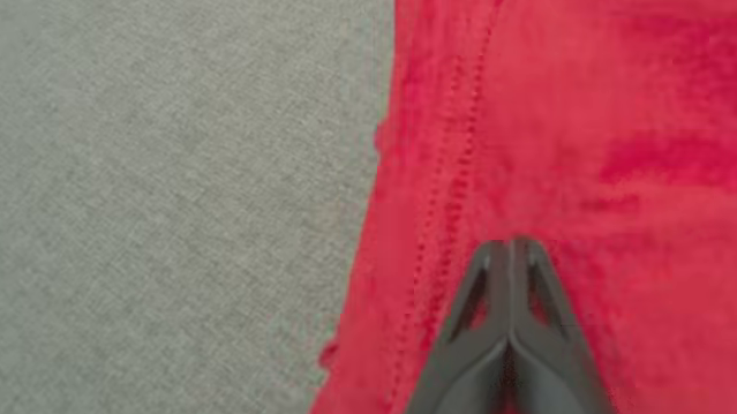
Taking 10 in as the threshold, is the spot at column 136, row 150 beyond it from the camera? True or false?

False.

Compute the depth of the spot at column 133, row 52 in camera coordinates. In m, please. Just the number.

0.235

